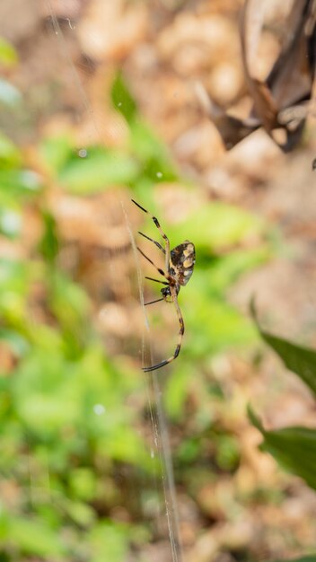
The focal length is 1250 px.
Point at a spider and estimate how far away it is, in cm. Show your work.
Position in the image: (173, 278)
Edges: (155, 217), (173, 359)
Span in pixels = √((173 − 155)² + (359 − 217)²) = 143 px
True span ≈ 4.0 cm
Depth = focal length × true span / span in pixels = 1250 × 4.0 / 143 = 35.0 cm
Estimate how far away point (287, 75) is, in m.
0.39
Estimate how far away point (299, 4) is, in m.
0.39
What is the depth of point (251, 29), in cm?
39.7
